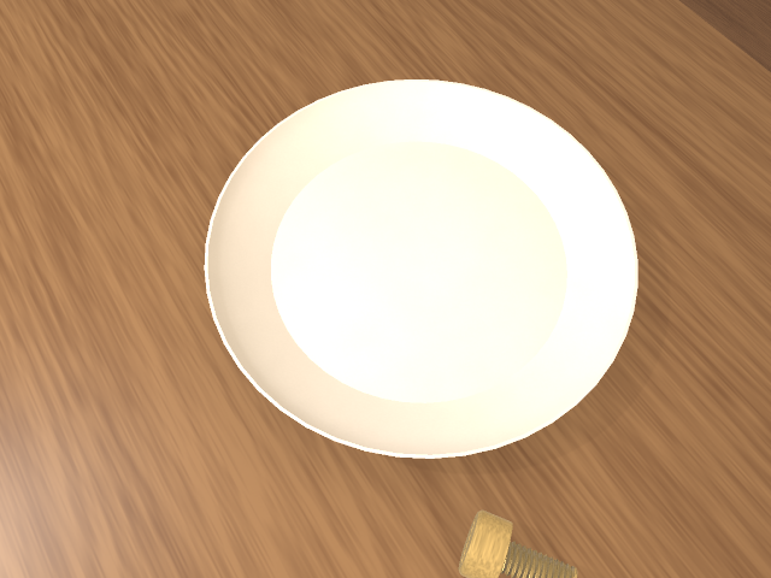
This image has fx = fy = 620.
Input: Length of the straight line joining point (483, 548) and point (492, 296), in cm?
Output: ~10.3 cm.
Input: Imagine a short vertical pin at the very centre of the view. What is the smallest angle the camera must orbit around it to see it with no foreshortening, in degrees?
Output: ~64°.
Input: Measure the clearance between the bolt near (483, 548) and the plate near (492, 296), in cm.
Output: ~2.0 cm.
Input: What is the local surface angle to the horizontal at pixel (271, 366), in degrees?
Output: ~34°.
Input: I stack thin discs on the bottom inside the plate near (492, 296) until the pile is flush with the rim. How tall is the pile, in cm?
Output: ~1.6 cm.
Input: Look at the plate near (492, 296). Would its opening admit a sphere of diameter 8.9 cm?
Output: Yes.
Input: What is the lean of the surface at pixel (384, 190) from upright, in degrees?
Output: ~90°.
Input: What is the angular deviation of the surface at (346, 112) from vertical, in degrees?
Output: ~54°.
